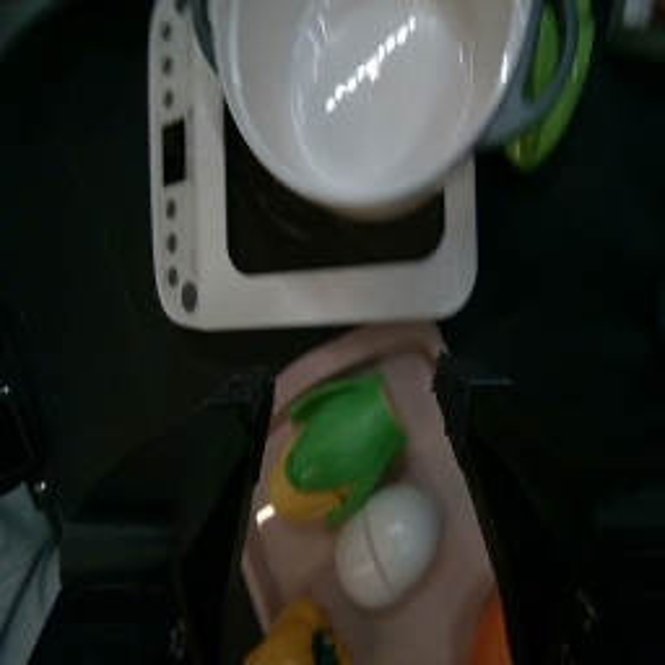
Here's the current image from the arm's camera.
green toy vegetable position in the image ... (338,435)
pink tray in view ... Yes
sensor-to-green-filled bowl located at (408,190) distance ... No green-filled bowl visible
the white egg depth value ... 179 millimetres
